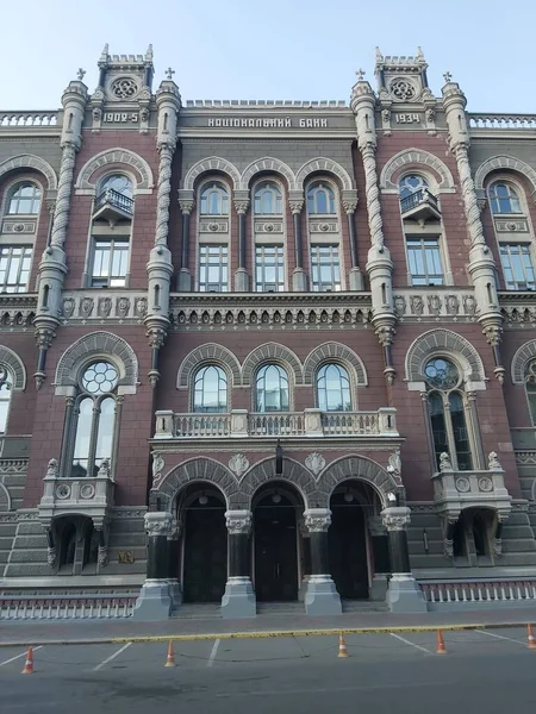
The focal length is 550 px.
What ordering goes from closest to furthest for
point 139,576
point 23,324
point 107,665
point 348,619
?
point 107,665 < point 348,619 < point 139,576 < point 23,324

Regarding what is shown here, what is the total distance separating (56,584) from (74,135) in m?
22.3

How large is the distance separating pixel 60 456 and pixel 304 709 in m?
18.4

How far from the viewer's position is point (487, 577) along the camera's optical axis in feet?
71.6

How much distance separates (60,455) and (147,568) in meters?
6.76

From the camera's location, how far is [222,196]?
99.4ft

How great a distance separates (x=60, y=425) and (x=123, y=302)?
6.44m

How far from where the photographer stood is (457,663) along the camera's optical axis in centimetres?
1141

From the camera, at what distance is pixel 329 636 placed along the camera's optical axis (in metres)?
15.7

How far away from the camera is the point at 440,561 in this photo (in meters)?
22.8

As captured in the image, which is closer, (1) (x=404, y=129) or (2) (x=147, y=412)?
(2) (x=147, y=412)

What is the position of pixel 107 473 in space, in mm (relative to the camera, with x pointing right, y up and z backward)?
(-6647, -4818, -22906)

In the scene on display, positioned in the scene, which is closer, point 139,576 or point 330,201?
point 139,576

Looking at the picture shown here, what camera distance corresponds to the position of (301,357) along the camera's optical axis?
86.3 feet

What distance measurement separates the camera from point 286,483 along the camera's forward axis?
22.2m

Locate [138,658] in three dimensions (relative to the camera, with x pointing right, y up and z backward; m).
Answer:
(-3.07, -7.17, -13.12)

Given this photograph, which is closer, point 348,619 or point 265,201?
point 348,619

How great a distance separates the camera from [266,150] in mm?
30484

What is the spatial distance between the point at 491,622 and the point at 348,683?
29.3 ft

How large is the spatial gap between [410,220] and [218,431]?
15.8 metres

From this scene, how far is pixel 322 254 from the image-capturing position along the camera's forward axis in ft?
95.5

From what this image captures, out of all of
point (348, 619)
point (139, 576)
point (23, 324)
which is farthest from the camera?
point (23, 324)

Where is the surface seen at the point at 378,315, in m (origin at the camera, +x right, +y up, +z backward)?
(5.19, 1.94, -26.03)
